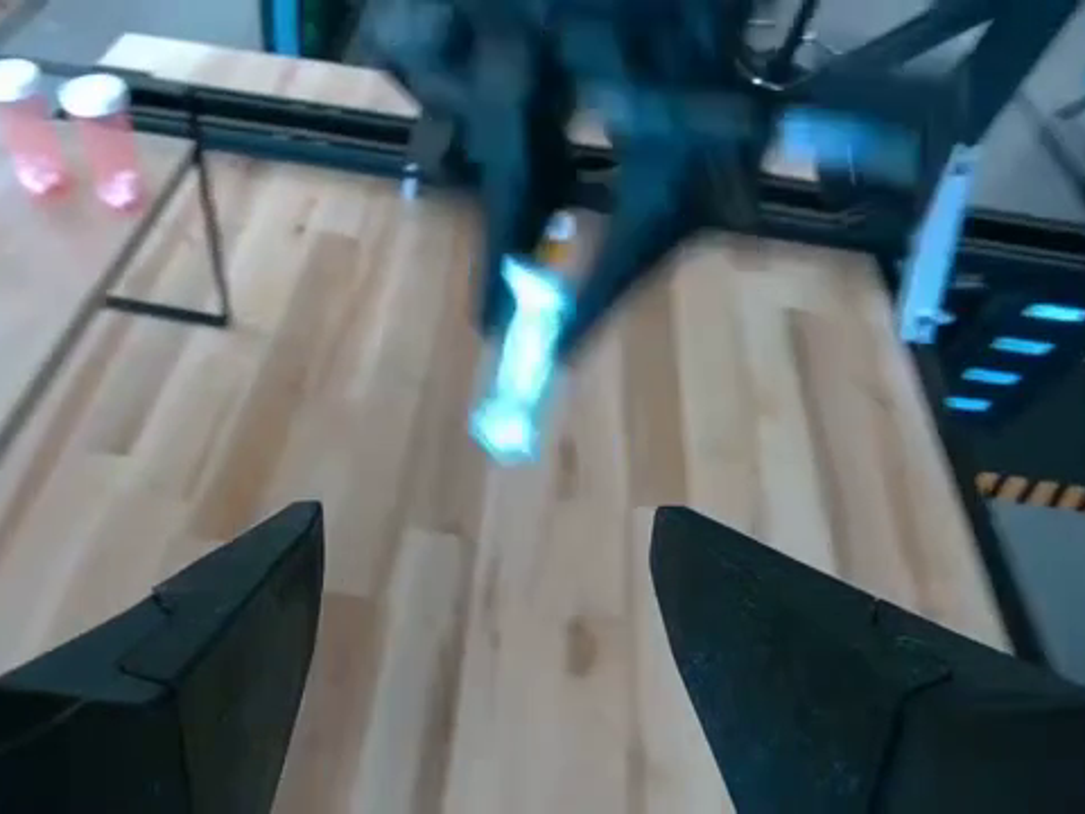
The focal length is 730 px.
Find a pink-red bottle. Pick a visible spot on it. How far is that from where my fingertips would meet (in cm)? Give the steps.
Where the fingertips would meet: at (504, 541), depth ≈ 11.0 cm
Pink-red bottle: at (93, 93), depth ≈ 33.6 cm
Ahead = object depth - fingertip depth = 33.6 - 11.0 = 22.6 cm
Right of the fingertips ≈ -16.9 cm
Down from the fingertips ≈ -16.7 cm
Total distance = sqrt(ahead^2 + right^2 + down^2) = sqrt(22.6^2 + (-16.9)^2 + (-16.7)^2) = 32.8 cm
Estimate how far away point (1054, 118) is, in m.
2.656
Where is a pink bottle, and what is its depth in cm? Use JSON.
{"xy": [7, 82], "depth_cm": 34.1}
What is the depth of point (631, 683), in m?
0.395
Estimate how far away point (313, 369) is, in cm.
51.4
